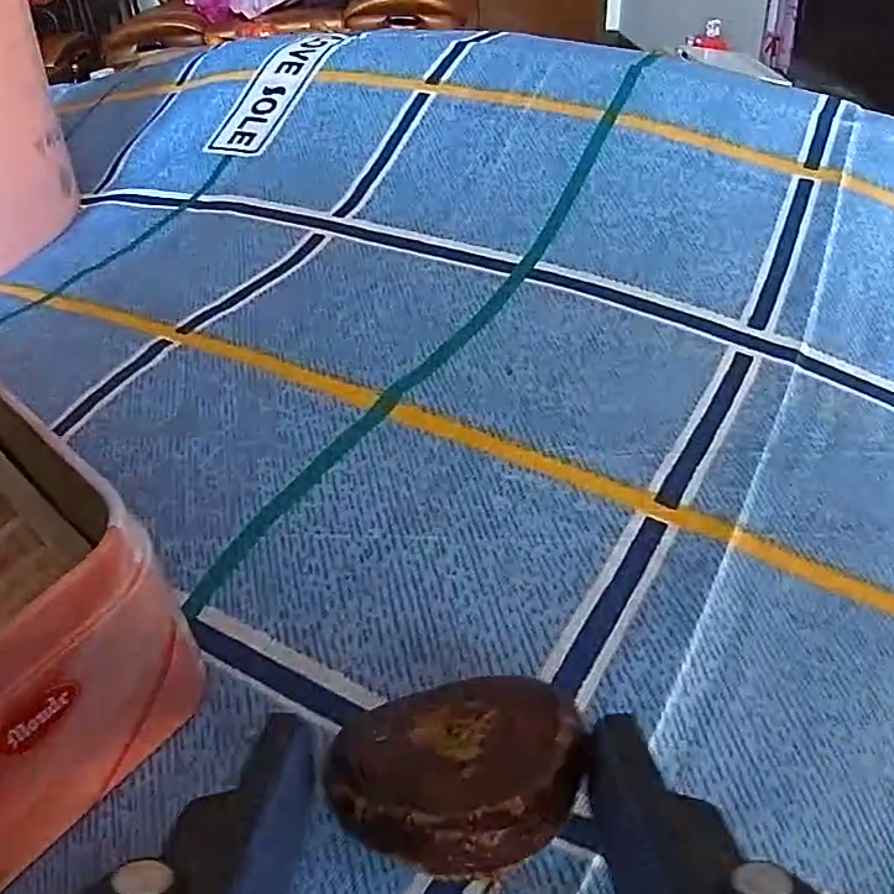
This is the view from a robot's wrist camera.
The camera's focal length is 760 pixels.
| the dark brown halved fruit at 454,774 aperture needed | 1.6 in. |
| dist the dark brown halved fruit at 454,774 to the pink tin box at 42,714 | 2.6 in. |
